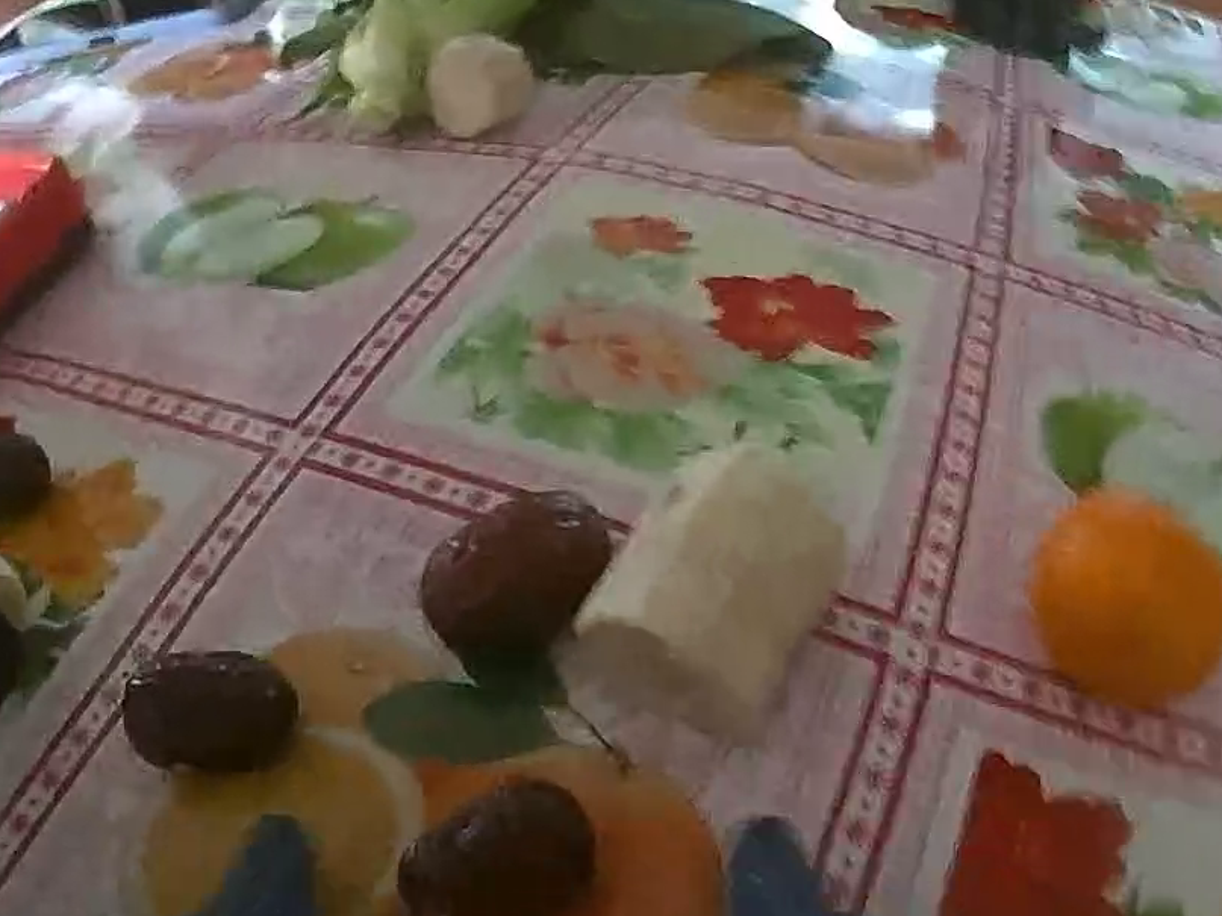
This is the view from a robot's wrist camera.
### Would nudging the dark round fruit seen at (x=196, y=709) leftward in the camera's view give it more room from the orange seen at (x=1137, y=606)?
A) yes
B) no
A

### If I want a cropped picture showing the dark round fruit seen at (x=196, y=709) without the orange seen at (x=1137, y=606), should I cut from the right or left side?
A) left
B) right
B

